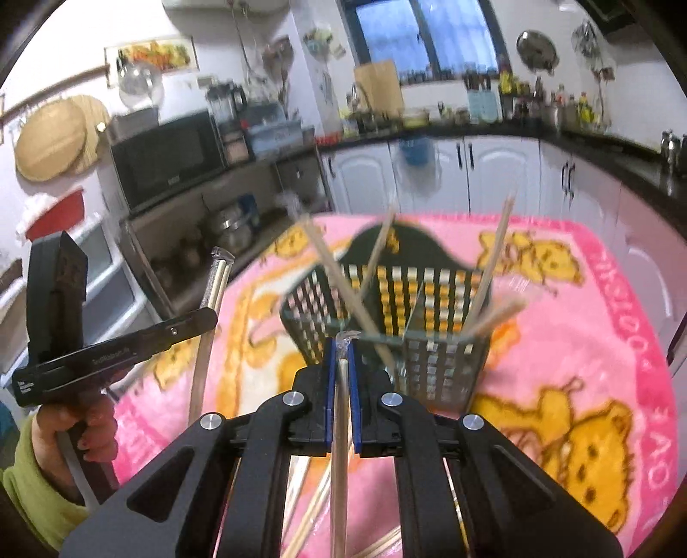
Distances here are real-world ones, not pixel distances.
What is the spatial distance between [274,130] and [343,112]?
0.798m

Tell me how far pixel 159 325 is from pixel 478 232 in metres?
0.547

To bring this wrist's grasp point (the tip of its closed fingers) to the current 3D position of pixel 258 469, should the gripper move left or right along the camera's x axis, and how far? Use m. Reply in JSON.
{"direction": "left", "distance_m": 0.021}

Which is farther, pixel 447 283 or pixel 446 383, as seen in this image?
pixel 447 283

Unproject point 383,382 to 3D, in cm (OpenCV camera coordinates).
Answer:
(1.5, 3.5, 8.7)

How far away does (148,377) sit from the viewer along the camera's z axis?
13.65 inches

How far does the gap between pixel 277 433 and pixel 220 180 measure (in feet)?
3.402

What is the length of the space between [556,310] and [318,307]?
1.037ft

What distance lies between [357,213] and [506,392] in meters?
1.504

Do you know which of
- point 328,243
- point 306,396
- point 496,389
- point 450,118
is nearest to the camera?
point 306,396

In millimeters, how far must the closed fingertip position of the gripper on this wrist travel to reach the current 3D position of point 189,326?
115

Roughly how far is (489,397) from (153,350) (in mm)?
284

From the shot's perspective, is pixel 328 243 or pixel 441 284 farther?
pixel 328 243

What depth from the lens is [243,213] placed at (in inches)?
41.27

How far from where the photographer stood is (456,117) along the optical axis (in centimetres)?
123.1

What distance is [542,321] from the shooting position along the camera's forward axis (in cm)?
26.3

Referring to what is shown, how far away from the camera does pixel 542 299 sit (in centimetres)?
29.4

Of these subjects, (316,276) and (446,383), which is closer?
(446,383)

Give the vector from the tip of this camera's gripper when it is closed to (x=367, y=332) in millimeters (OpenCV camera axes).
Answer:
(21, 4, 82)

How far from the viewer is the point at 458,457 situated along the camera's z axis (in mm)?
56

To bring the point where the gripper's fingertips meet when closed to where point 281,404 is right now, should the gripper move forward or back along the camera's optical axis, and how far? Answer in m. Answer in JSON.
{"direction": "back", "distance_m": 0.054}

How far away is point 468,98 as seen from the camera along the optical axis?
1269 millimetres

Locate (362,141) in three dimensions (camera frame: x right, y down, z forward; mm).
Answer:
(119, -778, 1311)

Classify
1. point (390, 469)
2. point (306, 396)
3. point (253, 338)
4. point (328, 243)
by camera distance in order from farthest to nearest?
point (328, 243)
point (253, 338)
point (390, 469)
point (306, 396)

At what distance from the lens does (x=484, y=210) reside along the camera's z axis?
1.232m

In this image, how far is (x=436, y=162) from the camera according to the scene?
1.206 m

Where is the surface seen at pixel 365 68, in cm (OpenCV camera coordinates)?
(17.6, -153.6, 143.5)
